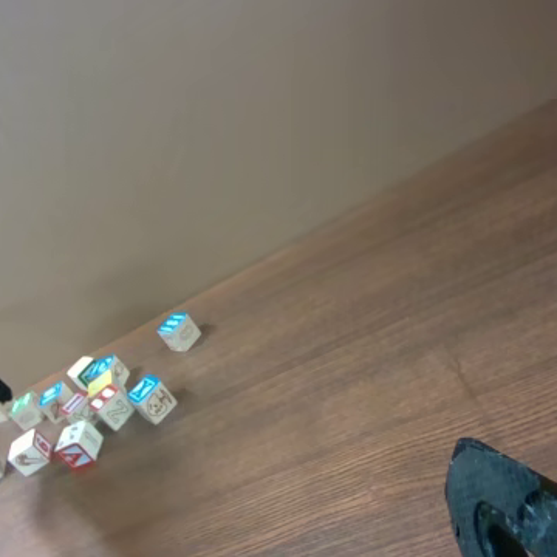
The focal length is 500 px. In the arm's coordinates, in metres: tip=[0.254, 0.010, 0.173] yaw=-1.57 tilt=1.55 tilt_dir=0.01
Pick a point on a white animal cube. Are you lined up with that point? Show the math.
White animal cube: pixel (150, 395)
Spot straight below the gripper: below the image
Gap right in the image ≈ -0.163 m
Gap up in the image ≈ 0.296 m
Image right, in the arm's axes = (cos(yaw), sin(yaw)) = (cos(-1.57), sin(-1.57)) = (0.001, -1.000)
Image up, in the arm's axes = (-sin(yaw), cos(yaw)) = (1.000, 0.001)
Move = gap right × image right + gap up × image up = -0.163 × (0.001, -1.000) + 0.296 × (1.000, 0.001) = (0.296, 0.163) m
New position = tip + move = (0.254, 0.010) + (0.296, 0.163) = (0.550, 0.173) m
Distance to move = √(0.296² + 0.163²) = 0.338 m
Lined up (within 0.02 m)? 0.338 ≥ 0.02, so no
